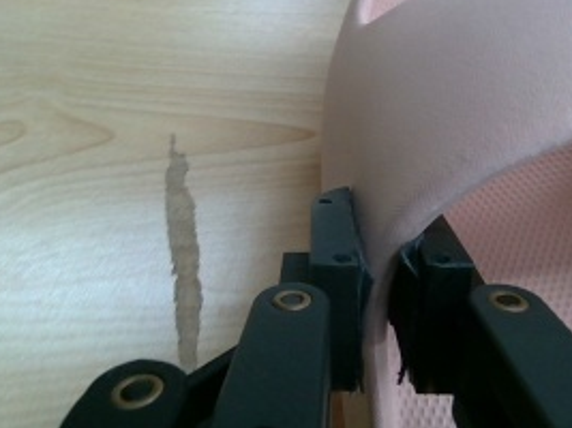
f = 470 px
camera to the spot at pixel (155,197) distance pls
Roughly 15.6 centimetres.
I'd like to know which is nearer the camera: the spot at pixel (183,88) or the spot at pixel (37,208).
The spot at pixel (37,208).
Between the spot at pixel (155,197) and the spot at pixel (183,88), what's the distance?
Roughly 4.3 centimetres.
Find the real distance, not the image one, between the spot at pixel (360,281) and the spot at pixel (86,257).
Roughly 9.6 centimetres.
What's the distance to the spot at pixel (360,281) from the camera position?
Roughly 8.2 centimetres.
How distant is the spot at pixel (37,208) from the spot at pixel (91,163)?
Roughly 2.1 centimetres.
